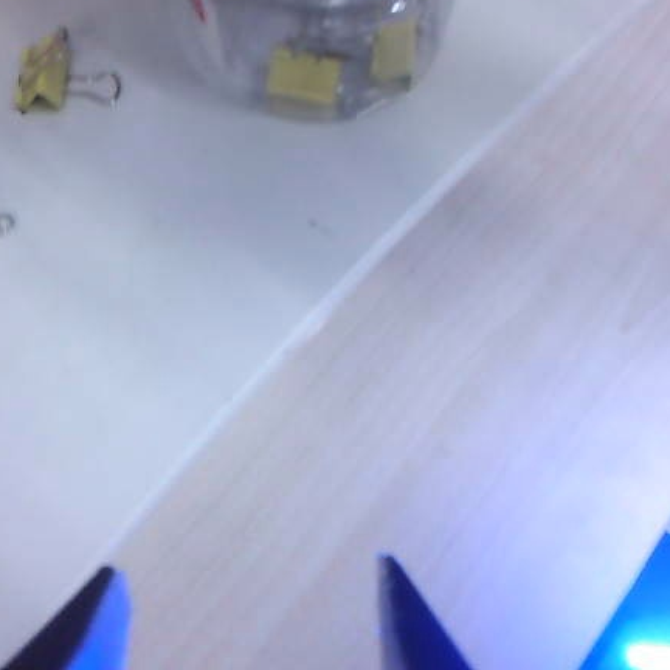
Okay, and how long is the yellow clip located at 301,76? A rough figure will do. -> Approx. 1 inch.
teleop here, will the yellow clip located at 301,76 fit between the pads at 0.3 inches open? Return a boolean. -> False
